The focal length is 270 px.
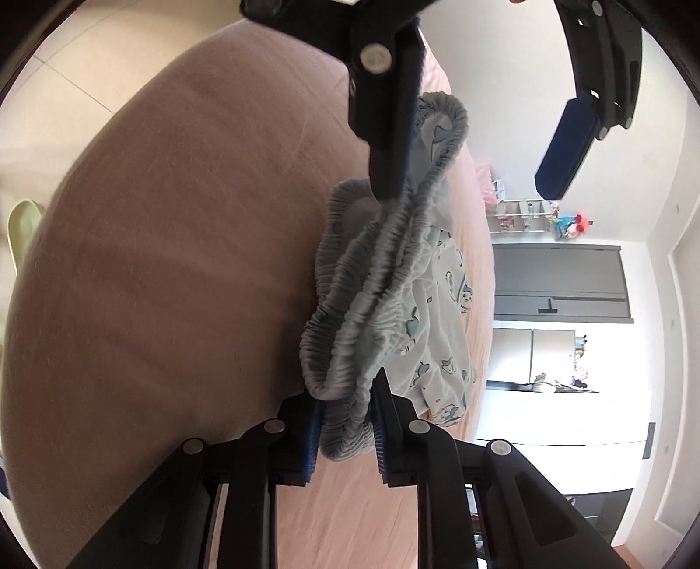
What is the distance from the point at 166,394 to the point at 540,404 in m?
2.220

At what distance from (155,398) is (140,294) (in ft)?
0.107

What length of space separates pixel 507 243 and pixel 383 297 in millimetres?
2951

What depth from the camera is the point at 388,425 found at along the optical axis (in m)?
0.082

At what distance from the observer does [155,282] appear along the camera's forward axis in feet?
0.222

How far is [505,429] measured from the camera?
1.628 m

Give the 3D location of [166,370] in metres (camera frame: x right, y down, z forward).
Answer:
(-0.057, 0.020, 0.070)

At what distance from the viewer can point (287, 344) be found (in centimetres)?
11.5

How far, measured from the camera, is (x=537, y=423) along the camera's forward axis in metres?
1.506

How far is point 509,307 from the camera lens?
2252 mm

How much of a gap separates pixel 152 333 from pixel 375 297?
0.077 m

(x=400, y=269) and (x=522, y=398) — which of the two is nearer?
(x=400, y=269)

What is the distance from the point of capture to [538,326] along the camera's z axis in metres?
1.802

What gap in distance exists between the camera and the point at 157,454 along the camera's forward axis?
63mm

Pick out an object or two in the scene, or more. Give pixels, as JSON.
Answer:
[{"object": "waistband", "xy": [368, 289]}]

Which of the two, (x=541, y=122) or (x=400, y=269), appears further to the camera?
(x=541, y=122)

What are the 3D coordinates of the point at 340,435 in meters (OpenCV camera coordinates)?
(-0.003, 0.054, 0.104)

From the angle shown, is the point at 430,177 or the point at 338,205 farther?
the point at 338,205
